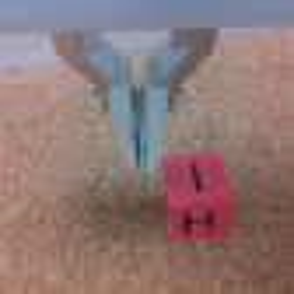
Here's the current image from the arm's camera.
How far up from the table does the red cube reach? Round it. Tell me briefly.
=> The red cube rises 4 cm from the table.
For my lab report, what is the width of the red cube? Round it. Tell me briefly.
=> Side to side, the width of the red cube is about 3 cm.
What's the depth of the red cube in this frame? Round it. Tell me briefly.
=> The red cube sits 20 cm from the camera.
